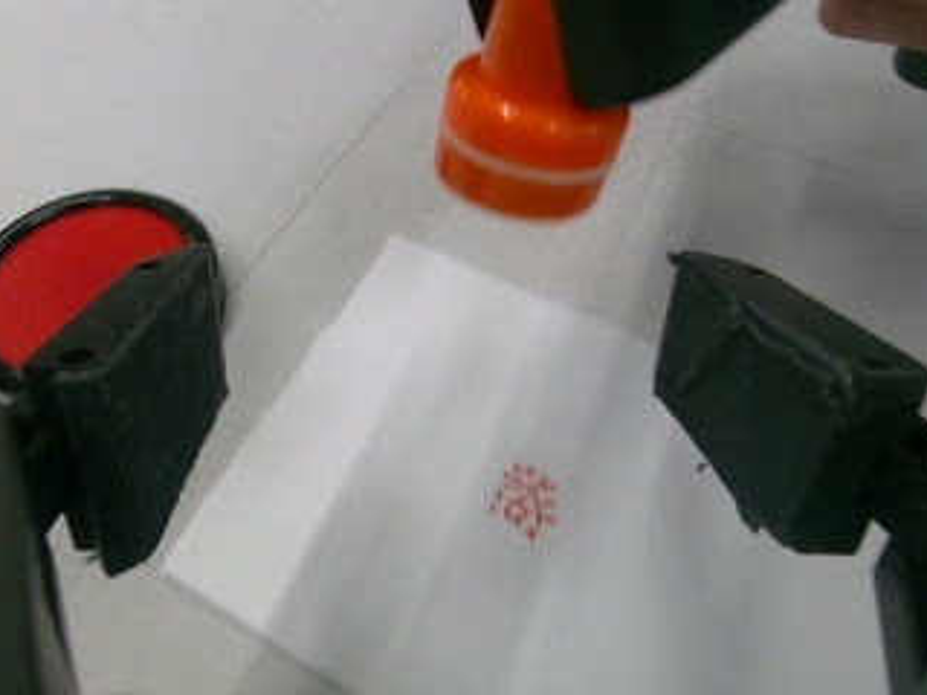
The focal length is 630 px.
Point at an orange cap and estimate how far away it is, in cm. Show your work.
Pixel: (525, 154)
Edge pixels: (449, 78), (618, 141)
Size in the image = sqrt((618 - 449)**2 + (141 - 78)**2) = 180 px
Actual size ~ 2.5 cm
Depth = focal length * actual size / size in the image = 630 * 2.5 / 180 = 8.8 cm
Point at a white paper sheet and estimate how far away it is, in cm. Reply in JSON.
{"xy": [464, 531], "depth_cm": 14.2}
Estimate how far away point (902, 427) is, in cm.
6.8
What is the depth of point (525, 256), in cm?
18.4
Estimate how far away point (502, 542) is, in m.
0.14
